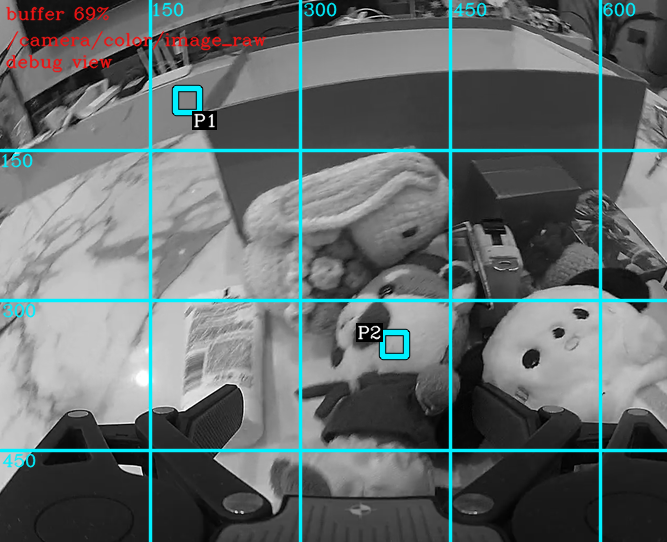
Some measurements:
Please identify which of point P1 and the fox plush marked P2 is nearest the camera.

the fox plush marked P2

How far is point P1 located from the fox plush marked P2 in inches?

around 58.0 inches

